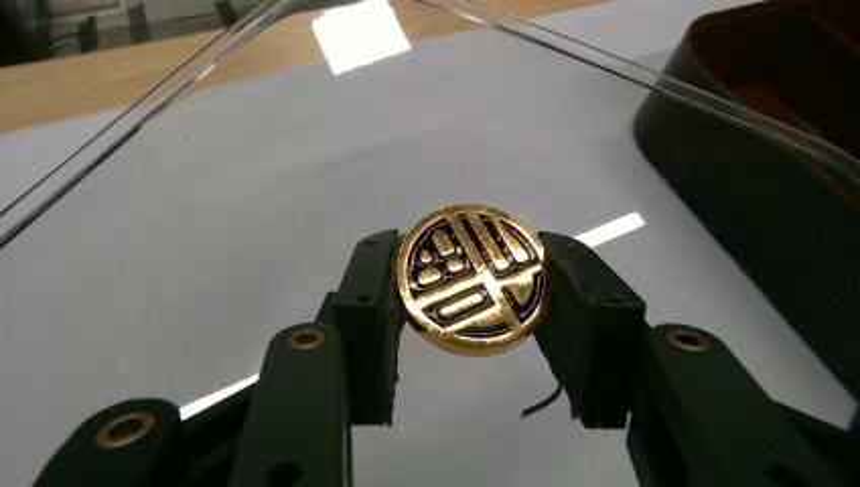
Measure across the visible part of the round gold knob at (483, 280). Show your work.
True size ≈ 3.1 cm
Edges: (398, 280), (546, 280)
Apparent size = 546 - 398 = 148 px
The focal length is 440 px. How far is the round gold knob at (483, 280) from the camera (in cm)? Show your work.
Distance from the camera = focal length × true size / apparent size = 440 × 3.1 / 148 = 9.2 cm
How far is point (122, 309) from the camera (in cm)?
20.2
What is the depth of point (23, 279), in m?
0.206
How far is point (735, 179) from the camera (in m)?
0.222
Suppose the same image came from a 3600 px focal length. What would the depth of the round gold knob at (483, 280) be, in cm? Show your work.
Distance from the camera = focal length × true size / apparent size = 3600 × 3.1 / 148 = 75.4 cm
